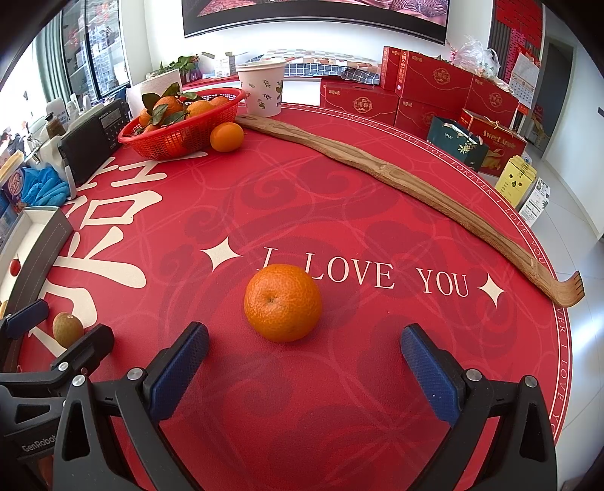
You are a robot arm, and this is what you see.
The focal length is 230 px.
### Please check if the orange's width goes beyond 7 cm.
No.

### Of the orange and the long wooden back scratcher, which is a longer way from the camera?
the long wooden back scratcher

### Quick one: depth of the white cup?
Maybe 24.5 cm.

